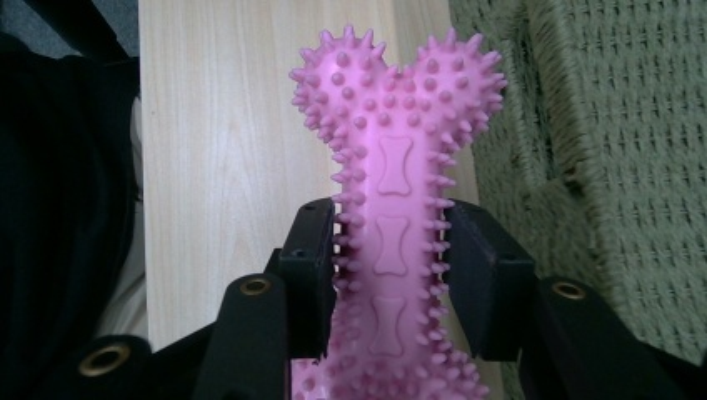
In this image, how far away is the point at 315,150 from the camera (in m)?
0.26

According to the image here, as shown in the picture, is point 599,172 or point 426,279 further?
point 599,172

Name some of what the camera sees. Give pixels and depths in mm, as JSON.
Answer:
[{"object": "pink spiky bone-shaped toy", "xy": [392, 190], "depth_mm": 79}]

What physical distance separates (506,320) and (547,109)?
0.737 ft

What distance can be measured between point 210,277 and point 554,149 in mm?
252

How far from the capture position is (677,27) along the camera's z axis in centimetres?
25.5

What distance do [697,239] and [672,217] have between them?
0.02 m

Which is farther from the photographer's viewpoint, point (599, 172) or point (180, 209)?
point (180, 209)

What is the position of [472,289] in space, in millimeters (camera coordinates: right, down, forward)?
(25, 19, 76)

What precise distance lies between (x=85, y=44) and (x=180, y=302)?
1.463 ft

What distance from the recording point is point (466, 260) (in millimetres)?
79

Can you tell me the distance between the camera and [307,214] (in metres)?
0.09

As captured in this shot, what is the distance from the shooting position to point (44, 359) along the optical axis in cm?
30.0

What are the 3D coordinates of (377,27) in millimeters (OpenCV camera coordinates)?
(19, -131, 274)

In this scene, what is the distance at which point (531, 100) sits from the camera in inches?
9.95

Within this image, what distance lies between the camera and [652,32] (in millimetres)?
256

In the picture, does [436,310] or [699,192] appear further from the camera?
[699,192]

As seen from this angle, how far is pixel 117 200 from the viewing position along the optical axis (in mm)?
333
